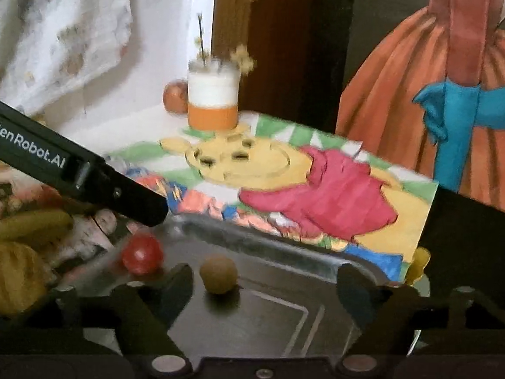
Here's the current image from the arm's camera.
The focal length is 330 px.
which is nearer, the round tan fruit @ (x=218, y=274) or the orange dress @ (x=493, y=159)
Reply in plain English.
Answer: That's the round tan fruit.
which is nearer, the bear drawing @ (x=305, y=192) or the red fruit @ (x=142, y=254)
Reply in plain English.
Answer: That's the red fruit.
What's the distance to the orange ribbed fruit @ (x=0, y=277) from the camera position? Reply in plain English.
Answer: I'd say 15.0 cm.
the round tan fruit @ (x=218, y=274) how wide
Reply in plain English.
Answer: Something like 2.5 cm.
